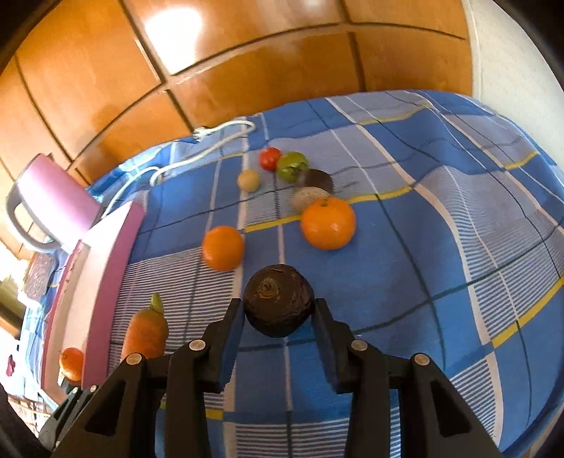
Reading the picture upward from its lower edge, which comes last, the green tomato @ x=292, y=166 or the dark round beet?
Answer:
the green tomato
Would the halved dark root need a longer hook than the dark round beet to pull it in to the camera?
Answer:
yes
